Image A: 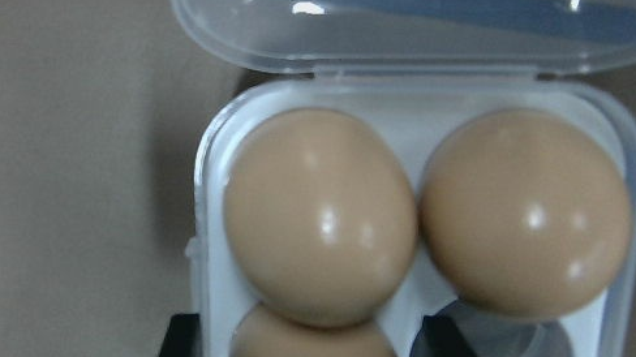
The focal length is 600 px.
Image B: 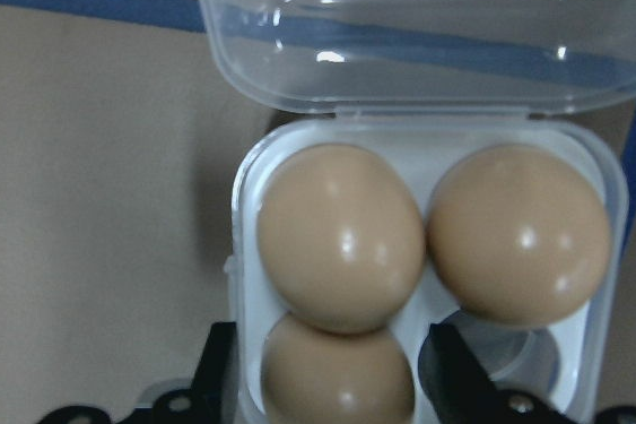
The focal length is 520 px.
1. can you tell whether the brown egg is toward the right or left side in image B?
right
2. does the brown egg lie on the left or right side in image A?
right
